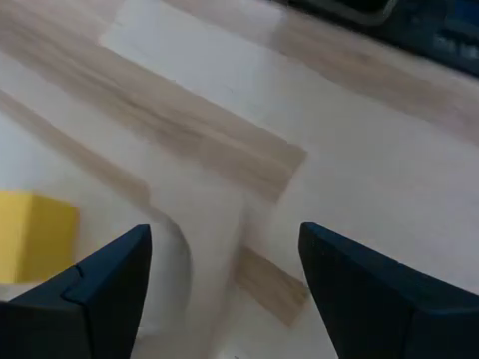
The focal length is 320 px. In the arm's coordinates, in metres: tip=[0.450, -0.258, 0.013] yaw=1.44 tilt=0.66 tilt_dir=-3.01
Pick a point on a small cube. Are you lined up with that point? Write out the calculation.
Small cube: at (10, 245)
Where the gripper would land if lowered vertically: (228, 242)
Offset right in the picture ≈ -0.067 m
Offset up in the picture ≈ -0.003 m
Picture right, in the arm's axes = (cos(yaw), sin(yaw)) = (cos(1.44), sin(1.44)) = (0.130, 0.991)
Picture up, in the arm's axes = (-sin(yaw), cos(yaw)) = (-0.991, 0.130)
Move = offset right × picture right + offset up × picture up = -0.067 × (0.130, 0.991) + (-0.003) × (-0.991, 0.130) = (-0.006, -0.067) m
Target = tip + move = (0.450, -0.258) + (-0.006, -0.067) = (0.444, -0.325) m
Length of the move = √((-0.006)² + (-0.067)²) = 0.067 m
Lined up (within 0.02 m)? 0.067 ≥ 0.02, so no
